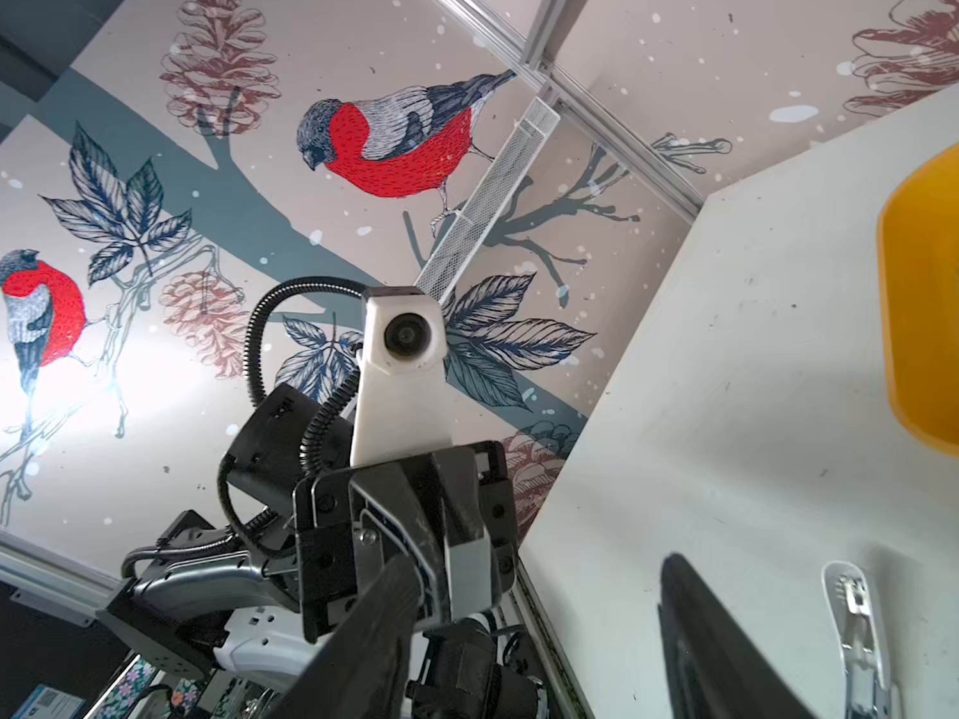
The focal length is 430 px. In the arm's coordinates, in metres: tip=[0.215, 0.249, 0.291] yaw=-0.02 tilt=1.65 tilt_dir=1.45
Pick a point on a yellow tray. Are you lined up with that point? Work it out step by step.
Yellow tray: pixel (888, 323)
Spot straight below the gripper: below the image
Gap right in the image ≈ 0.137 m
Gap up in the image ≈ 0.206 m
Image right, in the arm's axes = (cos(yaw), sin(yaw)) = (cos(-0.02), sin(-0.02)) = (1.000, -0.020)
Image up, in the arm's axes = (-sin(yaw), cos(yaw)) = (0.020, 1.000)
Move = gap right × image right + gap up × image up = 0.137 × (1.000, -0.020) + 0.206 × (0.020, 1.000) = (0.141, 0.203) m
Target = tip + move = (0.215, 0.249) + (0.141, 0.203) = (0.356, 0.452) m
Distance to move = √(0.141² + 0.203²) = 0.247 m
Lined up (within 0.02 m)? 0.247 ≥ 0.02, so no
